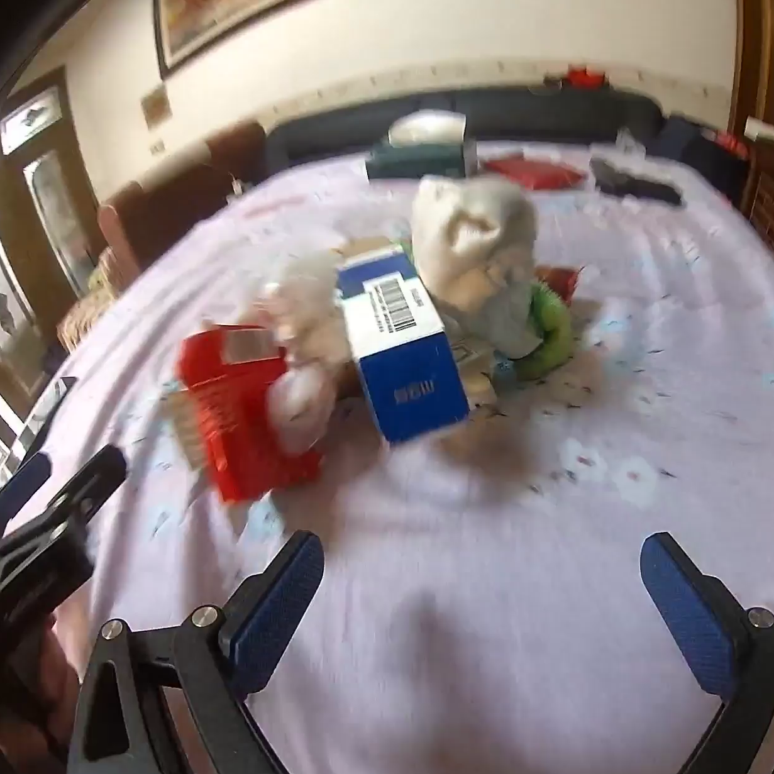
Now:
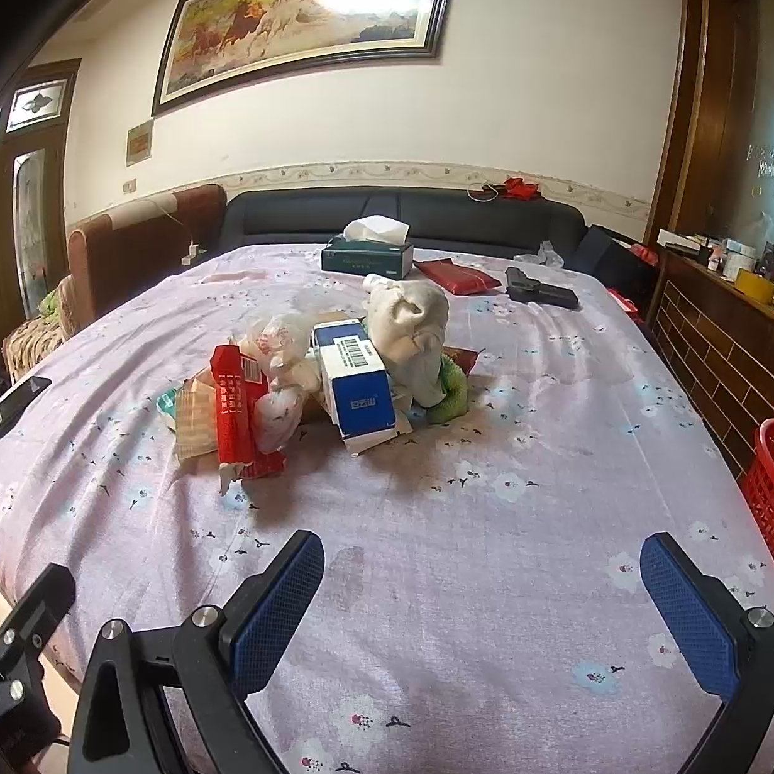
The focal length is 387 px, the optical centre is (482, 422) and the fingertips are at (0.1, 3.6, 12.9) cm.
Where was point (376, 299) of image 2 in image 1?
[419, 221]
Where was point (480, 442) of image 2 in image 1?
[593, 408]
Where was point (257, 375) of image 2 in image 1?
[269, 348]
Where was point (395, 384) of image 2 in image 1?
[466, 337]
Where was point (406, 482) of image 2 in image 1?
[492, 482]
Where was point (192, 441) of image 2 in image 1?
[199, 450]
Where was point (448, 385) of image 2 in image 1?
[544, 324]
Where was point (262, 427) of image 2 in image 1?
[278, 429]
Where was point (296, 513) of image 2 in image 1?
[341, 540]
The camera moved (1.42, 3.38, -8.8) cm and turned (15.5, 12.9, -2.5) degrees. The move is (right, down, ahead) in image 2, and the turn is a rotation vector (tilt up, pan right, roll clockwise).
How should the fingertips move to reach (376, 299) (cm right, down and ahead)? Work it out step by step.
Same point in image 1: (419, 221)
Lens distortion: too large to triangulate
Depth by eye ≈ 24.6 cm
Right of the camera ≈ -7.2 cm
Down from the camera ≈ -8.4 cm
Offset = (right, down, depth) - fingertips = (-7.2, -8.4, 24.6) - (0.1, 3.6, 12.9) = (-7.3, -12.0, 11.7) cm
Between the fingers? no
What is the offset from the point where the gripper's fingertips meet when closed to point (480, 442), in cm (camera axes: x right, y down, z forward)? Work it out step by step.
Same point in image 1: (593, 408)
Lens distortion: small
With the camera's turn undone = (593, 408) rotated by (-15.5, -12.9, 2.5) degrees = (503, 516)
Shift in y = 516 - 442 = 74 px
Pixels from centre = 516 - 422 = 94 px
Depth = (focal length · move down - pixels from centre · move ahead) / shift = (387 · 3.38 - 94 · (-8.8)) / 74 = (1308.06 - (-827.2)) / 74 = 2135.26 / 74 = 28.9 cm
Right of the camera = (x - centre x) · depth / focal length = (480 - 482) · 28.9 / 387 = -0.1 cm
Down from the camera = (y - centre y) · depth / focal length = (442 - 422) · 28.9 / 387 = 1.5 cm
Offset = (right, down, depth) - fingertips = (-0.1, 1.5, 28.9) - (0.1, 3.6, 12.9) = (-0.2, -2.1, 16.0) cm
Between the fingers? no
